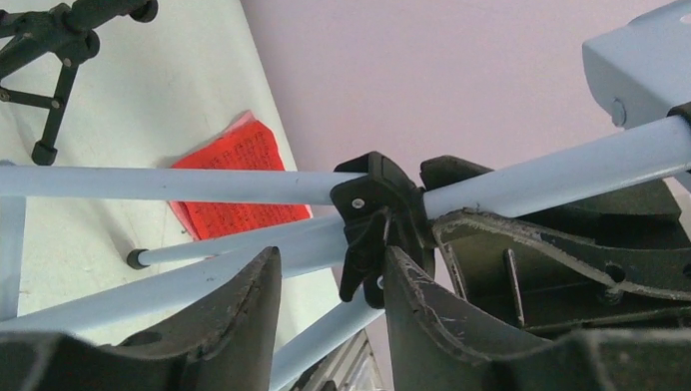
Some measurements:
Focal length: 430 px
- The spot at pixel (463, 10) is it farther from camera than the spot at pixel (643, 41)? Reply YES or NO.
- YES
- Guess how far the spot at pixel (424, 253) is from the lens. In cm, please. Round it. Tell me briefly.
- Approximately 16 centimetres.
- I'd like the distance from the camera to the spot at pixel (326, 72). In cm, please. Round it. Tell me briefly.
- Roughly 83 centimetres.
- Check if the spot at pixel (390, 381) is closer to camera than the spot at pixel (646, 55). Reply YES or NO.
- NO
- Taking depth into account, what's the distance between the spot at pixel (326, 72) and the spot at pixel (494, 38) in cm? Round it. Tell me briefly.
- It comes to 31 centimetres.
